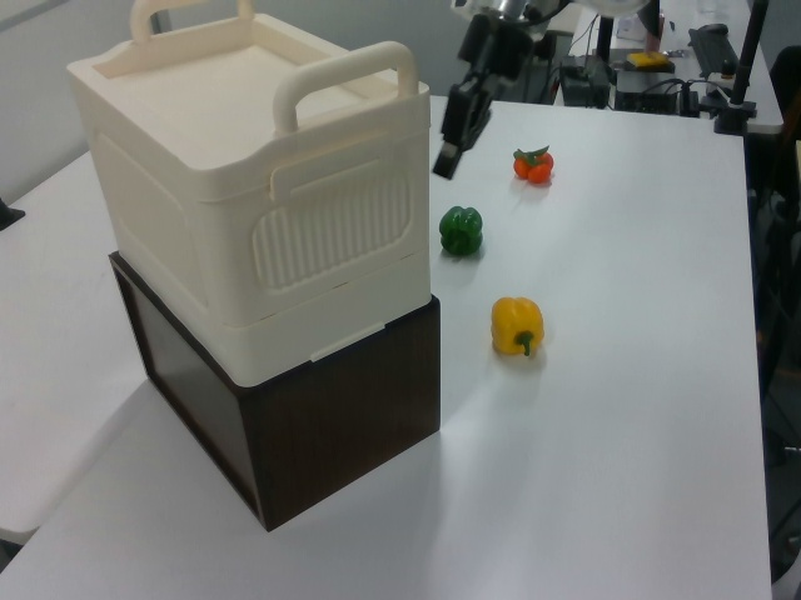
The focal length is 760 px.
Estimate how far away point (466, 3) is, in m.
0.89
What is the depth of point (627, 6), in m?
0.82
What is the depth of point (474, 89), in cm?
84.0
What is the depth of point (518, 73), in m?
0.86
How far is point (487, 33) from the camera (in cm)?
83.6
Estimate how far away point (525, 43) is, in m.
0.84
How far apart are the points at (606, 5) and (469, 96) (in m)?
0.18
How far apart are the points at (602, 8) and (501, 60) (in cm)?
12.3
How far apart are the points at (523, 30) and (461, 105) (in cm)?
11.3
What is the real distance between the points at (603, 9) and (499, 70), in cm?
13.1
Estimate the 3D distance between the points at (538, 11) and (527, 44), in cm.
3.6
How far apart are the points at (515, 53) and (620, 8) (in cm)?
12.0
